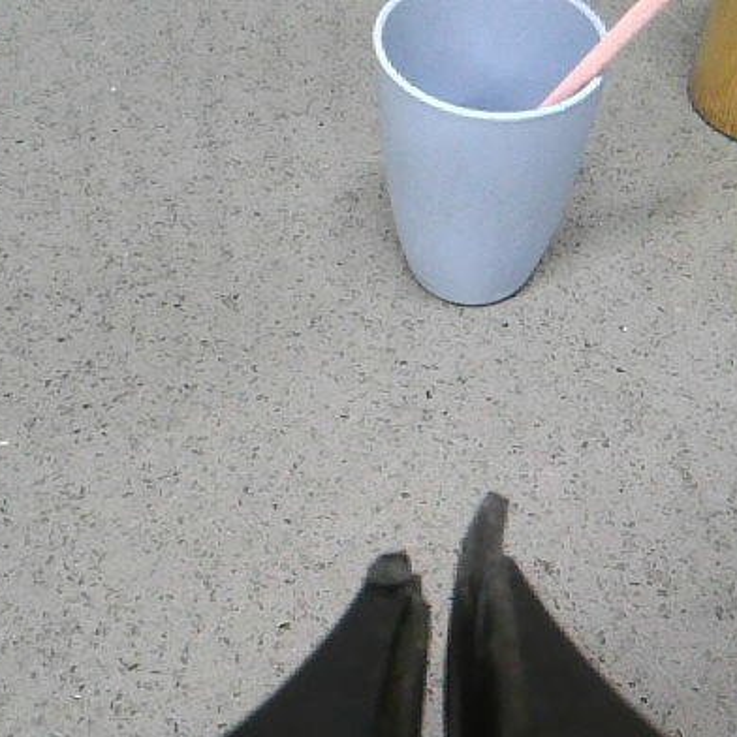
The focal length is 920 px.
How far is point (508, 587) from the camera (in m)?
0.107
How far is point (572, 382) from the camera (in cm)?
36.0
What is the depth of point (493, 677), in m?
0.091
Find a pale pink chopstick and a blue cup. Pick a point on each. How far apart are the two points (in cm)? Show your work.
Pale pink chopstick: at (585, 74), depth ≈ 29.4 cm
Blue cup: at (480, 160), depth ≈ 29.9 cm
Gap across the image ≈ 4.2 cm
Depth gap = 29.9 - 29.4 = 0.5 cm
Total distance = √(gap across the image² + depth gap²) = √(4.2² + 0.5²) = 4.2 cm
